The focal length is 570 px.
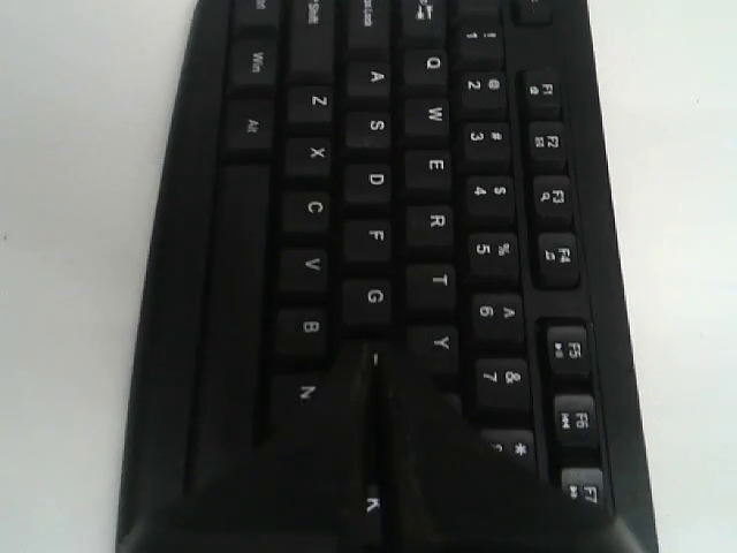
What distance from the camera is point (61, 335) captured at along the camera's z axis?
18.2cm

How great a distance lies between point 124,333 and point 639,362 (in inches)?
6.45

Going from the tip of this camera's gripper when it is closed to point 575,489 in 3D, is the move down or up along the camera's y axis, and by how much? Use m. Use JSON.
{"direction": "down", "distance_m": 0.028}

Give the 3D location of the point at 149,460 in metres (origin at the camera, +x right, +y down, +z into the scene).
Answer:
(-0.060, 0.057, 0.157)

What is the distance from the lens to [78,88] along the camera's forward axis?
0.679 ft

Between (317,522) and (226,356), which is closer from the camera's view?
(317,522)

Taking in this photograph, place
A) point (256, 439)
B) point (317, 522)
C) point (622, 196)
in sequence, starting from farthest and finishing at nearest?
point (622, 196), point (256, 439), point (317, 522)

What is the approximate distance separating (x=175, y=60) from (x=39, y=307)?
0.322ft

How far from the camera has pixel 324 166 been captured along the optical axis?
17.8 centimetres

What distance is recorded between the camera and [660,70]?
8.32 inches

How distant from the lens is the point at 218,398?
0.522ft

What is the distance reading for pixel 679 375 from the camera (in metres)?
0.181

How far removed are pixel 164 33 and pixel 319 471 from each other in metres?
0.195

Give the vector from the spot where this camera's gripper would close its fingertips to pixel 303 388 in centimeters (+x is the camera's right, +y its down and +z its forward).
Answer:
(-2.0, 0.4, 3.8)

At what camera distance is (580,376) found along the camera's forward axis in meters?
0.157

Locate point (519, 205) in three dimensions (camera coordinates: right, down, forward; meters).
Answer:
(0.047, -0.014, 0.175)

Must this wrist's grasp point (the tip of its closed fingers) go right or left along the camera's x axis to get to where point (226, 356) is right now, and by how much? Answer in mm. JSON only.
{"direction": "left", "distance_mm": 42}

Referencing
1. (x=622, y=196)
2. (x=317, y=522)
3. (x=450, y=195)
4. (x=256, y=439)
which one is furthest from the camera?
(x=622, y=196)

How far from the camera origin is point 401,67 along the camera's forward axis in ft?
0.619

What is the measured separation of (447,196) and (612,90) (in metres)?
0.084

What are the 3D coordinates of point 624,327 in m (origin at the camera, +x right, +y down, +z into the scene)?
(0.074, 0.022, 0.164)

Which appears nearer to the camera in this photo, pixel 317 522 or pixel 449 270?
pixel 317 522

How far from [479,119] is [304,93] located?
0.189 ft

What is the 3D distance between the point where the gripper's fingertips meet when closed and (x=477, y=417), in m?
0.046

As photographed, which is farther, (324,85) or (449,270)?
(324,85)

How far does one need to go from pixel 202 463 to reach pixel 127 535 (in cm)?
2.8

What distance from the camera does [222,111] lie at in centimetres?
18.9
